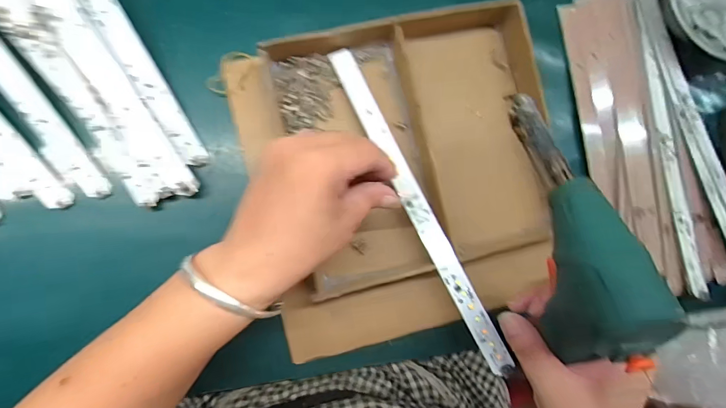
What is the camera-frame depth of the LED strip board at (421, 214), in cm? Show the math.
Edges: (335, 51), (506, 376)
Physical size parallel to the image plane ≈ 29.4 cm
Size in pixels = √((506 - 335)² + (376 - 51)²) = 367 px
Focal length ≈ 390 px
Distance = focal length × physical size / size in pixels = 390 × 29.4 / 367 = 31.2 cm
